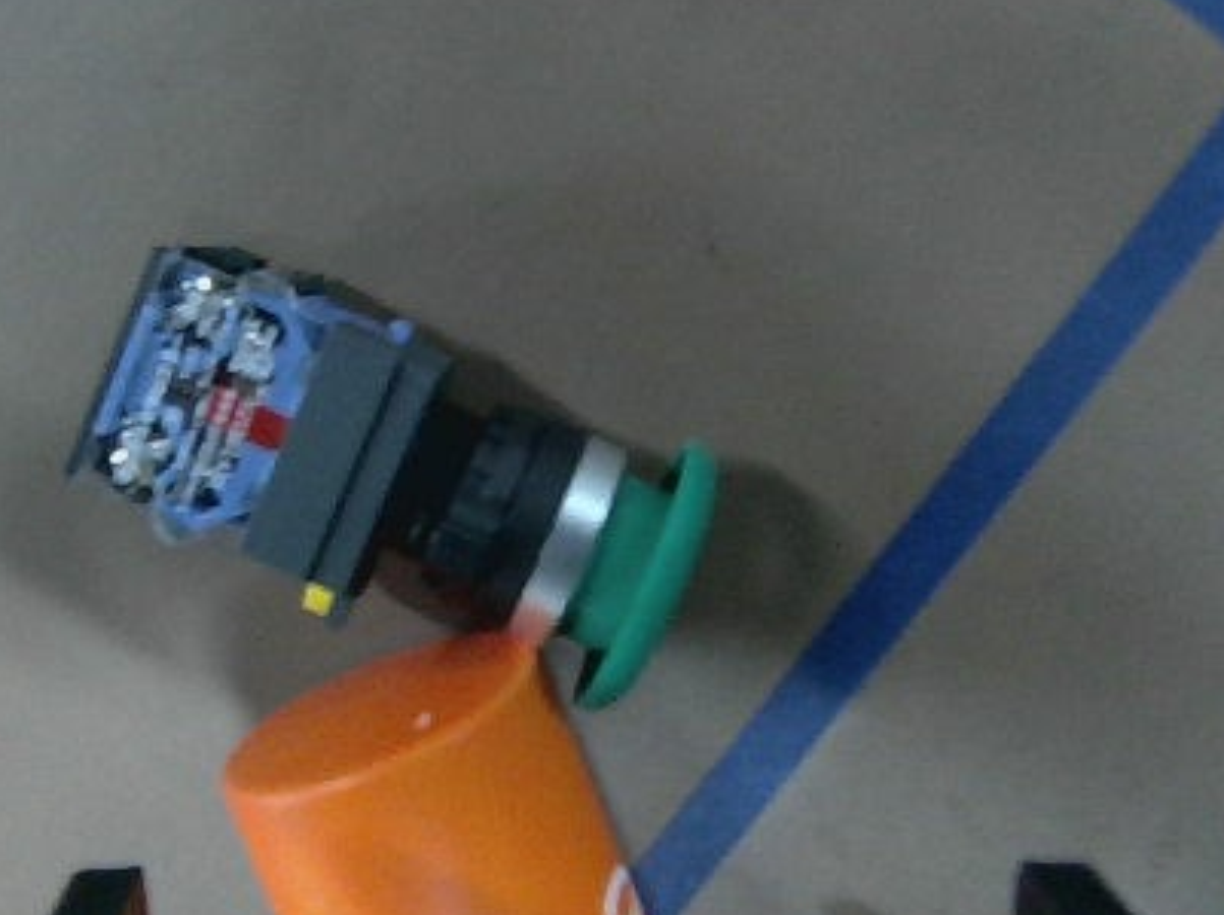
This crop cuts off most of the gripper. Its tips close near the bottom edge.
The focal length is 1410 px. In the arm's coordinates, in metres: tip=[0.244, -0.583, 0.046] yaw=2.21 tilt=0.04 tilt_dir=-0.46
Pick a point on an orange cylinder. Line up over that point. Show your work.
Orange cylinder: at (419, 812)
Spot straight below the gripper: (582, 820)
Offset right in the image ≈ -0.019 m
Offset up in the image ≈ 0.004 m
Image right, in the arm's axes = (cos(yaw), sin(yaw)) = (cos(2.21), sin(2.21)) = (-0.597, 0.803)
Image up, in the arm's axes = (-sin(yaw), cos(yaw)) = (-0.803, -0.597)
Move = offset right × image right + offset up × image up = -0.019 × (-0.597, 0.803) + 0.004 × (-0.803, -0.597) = (0.008, -0.018) m
New position = tip + move = (0.244, -0.583) + (0.008, -0.018) = (0.252, -0.601) m
Distance to move = √(0.008² + (-0.018)²) = 0.01970 m
Lined up before moving (within 0.02 m)? 0.01970 < 0.02, so yes
